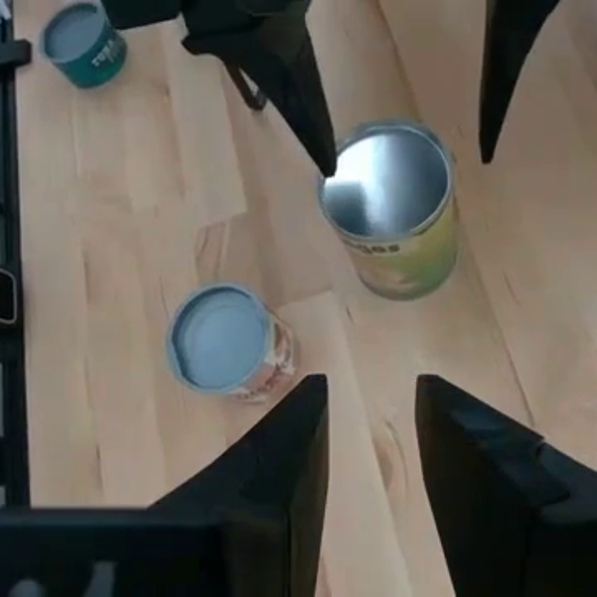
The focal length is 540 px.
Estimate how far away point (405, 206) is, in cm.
25.3
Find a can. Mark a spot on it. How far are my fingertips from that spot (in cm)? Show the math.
Where the fingertips would meet: at (379, 393), depth ~ 10.9 cm
Can: at (385, 198), depth ~ 25.5 cm
Ahead = object depth - fingertip depth = 25.5 - 10.9 = 14.6 cm
Right of the fingertips ~ 1.7 cm
Down from the fingertips ~ -6.8 cm
Distance = sqrt(ahead**2 + right**2 + down**2) = sqrt(14.6**2 + 1.7**2 + (-6.8)**2) = 16.2 cm
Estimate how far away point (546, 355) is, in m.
0.311
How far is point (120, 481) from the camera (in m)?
0.351
